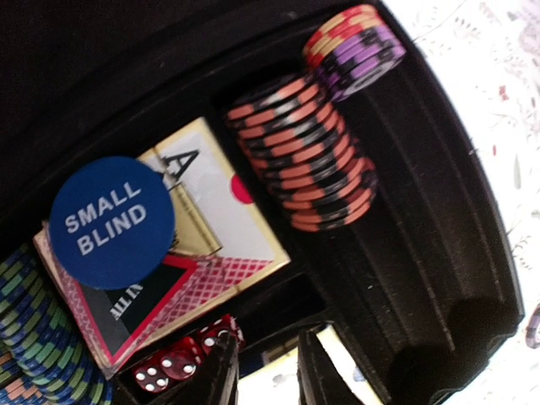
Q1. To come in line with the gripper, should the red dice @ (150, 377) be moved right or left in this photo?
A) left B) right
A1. B

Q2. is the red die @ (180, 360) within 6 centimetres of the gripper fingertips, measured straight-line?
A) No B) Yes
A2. B

